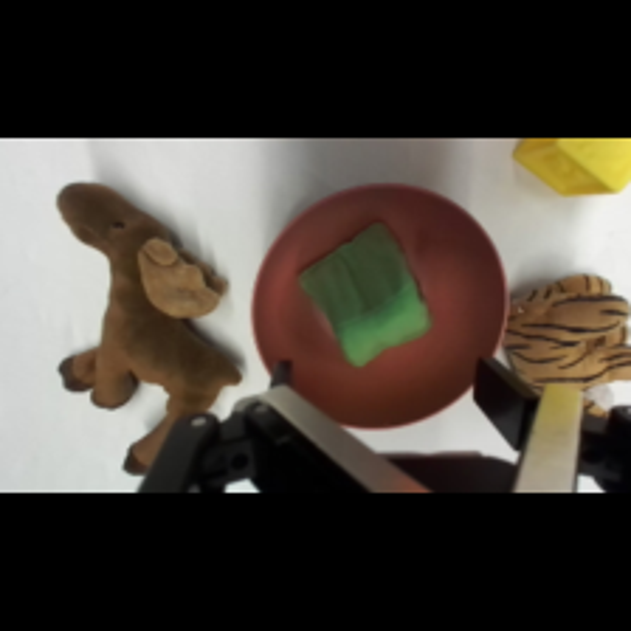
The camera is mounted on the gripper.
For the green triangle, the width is 7 cm.
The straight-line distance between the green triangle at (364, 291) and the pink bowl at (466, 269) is 8 cm.
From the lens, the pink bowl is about 25 cm away.
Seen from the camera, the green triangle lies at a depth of 24 cm.
